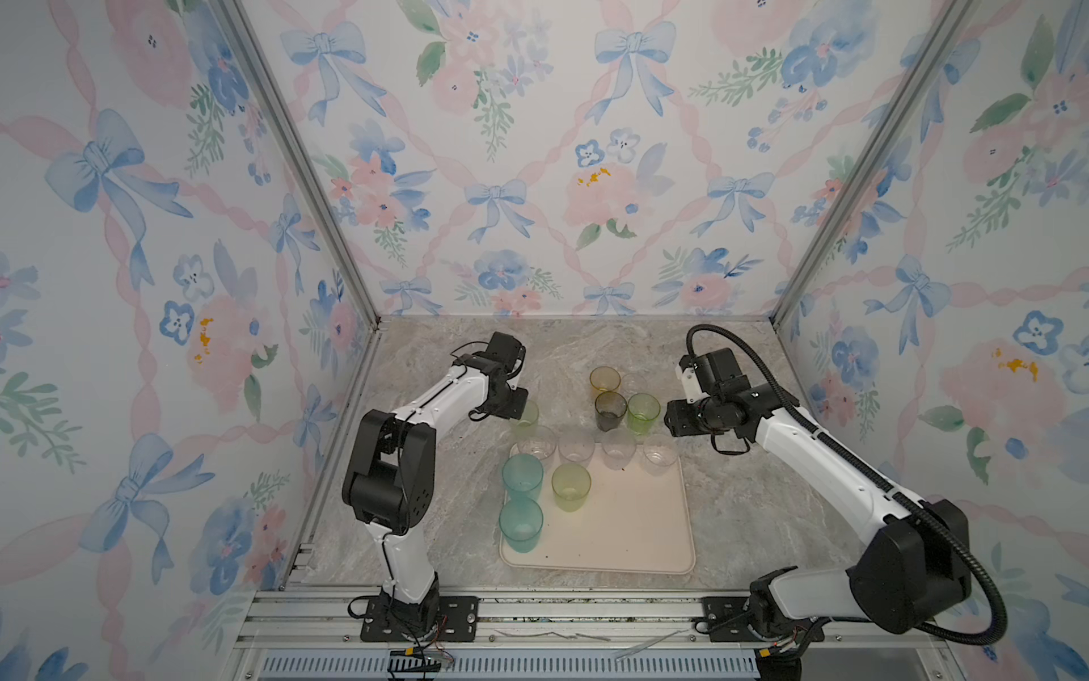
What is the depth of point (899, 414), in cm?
84.1
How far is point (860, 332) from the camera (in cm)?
96.3
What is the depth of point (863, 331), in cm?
94.7
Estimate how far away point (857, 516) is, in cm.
46.3
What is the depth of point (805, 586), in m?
0.585
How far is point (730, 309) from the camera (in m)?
1.275
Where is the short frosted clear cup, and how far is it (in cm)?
(619, 448), 97.1 cm
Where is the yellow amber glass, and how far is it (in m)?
(604, 378), 1.025 m
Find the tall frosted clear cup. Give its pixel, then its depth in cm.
(577, 444), 93.6 cm
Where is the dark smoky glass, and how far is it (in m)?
(611, 406), 1.008 m
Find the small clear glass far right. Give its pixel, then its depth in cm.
(659, 452), 94.7 cm
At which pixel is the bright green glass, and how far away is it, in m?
(640, 410), 1.044 m
